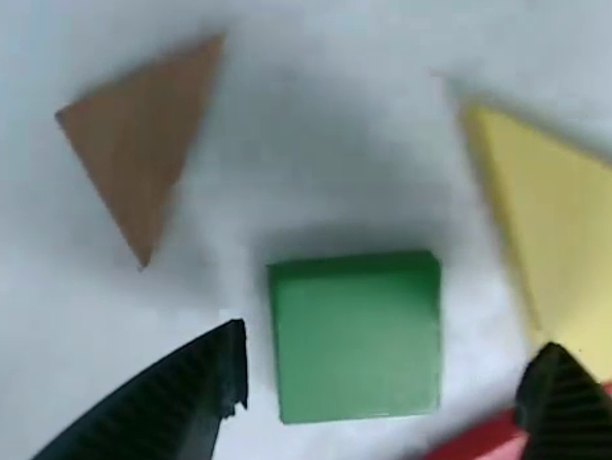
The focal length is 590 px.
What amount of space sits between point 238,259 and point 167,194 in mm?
20

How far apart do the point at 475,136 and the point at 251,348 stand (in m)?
0.065

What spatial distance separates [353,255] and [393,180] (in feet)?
0.058

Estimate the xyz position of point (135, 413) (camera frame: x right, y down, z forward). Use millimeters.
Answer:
(-27, 29, 94)

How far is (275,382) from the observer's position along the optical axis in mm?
134

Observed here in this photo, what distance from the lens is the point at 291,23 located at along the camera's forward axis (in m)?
0.110

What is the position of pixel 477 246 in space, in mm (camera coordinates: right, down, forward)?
(37, 4, 129)

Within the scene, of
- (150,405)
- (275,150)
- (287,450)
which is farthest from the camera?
(287,450)

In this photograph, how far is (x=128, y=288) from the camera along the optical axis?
0.402ft

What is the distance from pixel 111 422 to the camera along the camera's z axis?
3.61 inches

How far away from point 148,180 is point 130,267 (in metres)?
0.021

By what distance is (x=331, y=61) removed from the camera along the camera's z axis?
113mm

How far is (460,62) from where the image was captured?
11.6 cm

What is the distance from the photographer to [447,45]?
0.115 metres

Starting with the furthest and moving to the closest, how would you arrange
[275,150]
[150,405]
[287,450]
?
[287,450], [275,150], [150,405]

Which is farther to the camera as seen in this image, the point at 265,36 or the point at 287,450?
the point at 287,450

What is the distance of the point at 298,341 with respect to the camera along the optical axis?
122 mm

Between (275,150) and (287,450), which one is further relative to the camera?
(287,450)

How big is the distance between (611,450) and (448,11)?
7.8 cm

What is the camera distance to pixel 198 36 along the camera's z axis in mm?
109

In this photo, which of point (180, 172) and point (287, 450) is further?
point (287, 450)

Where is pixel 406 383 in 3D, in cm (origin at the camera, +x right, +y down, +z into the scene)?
(2.1, 3.3, 12.8)
